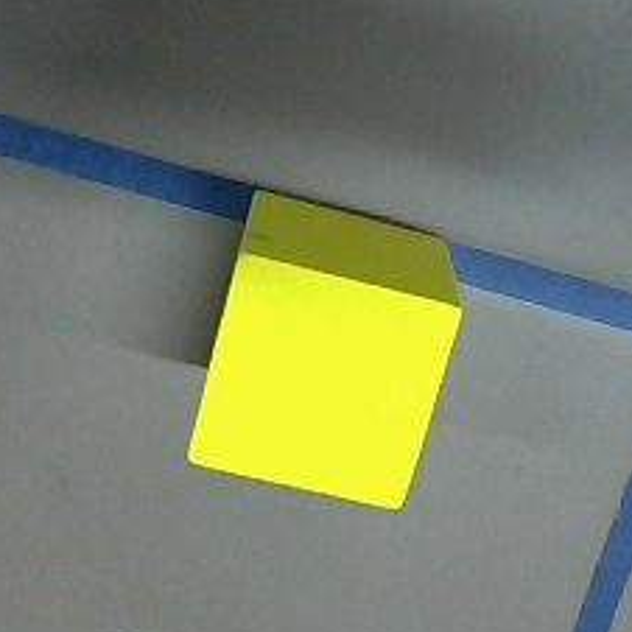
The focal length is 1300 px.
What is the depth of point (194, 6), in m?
0.30
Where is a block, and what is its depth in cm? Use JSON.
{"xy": [325, 348], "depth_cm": 27.5}
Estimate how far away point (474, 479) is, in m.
0.34
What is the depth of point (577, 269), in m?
0.33
